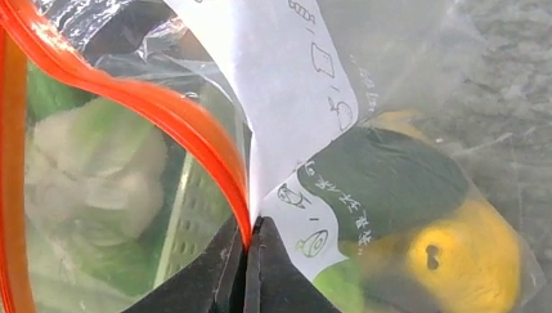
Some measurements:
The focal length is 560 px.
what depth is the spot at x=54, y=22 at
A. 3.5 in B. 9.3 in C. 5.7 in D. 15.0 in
C. 5.7 in

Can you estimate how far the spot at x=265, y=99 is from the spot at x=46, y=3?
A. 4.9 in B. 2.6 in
B. 2.6 in

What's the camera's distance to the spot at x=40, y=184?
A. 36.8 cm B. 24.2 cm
A. 36.8 cm

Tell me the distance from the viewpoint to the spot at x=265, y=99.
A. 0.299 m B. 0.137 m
B. 0.137 m

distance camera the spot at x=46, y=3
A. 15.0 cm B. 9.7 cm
A. 15.0 cm

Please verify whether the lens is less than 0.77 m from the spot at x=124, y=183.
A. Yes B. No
A. Yes

